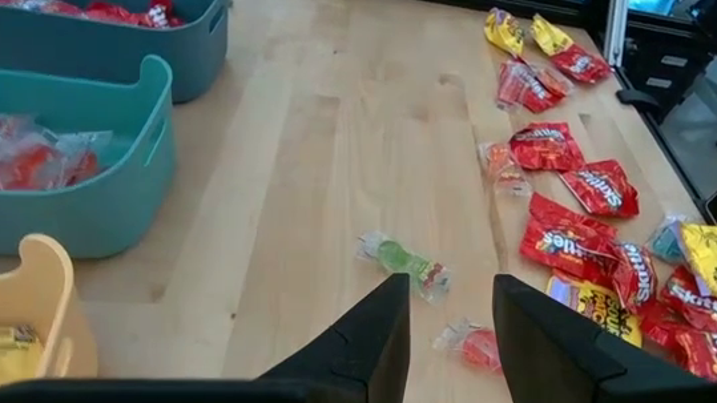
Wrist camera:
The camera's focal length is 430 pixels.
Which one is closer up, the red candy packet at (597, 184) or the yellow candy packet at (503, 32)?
The red candy packet.
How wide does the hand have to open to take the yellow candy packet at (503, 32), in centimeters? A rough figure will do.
6 centimeters.
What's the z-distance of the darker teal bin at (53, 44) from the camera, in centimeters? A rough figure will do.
34 centimeters.
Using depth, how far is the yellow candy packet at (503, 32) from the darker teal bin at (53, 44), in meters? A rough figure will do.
0.48 meters.
